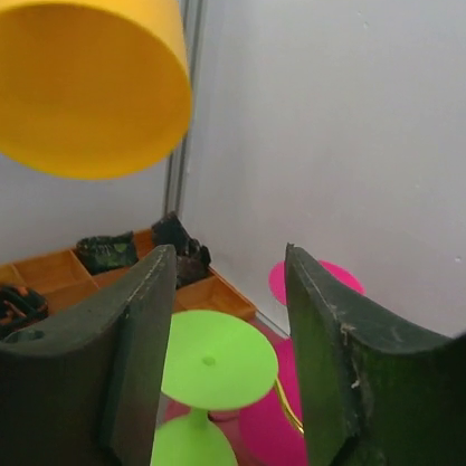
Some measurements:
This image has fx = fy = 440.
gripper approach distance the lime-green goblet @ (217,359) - 7 millimetres
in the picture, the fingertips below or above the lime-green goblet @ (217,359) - above
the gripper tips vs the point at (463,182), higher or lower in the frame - lower
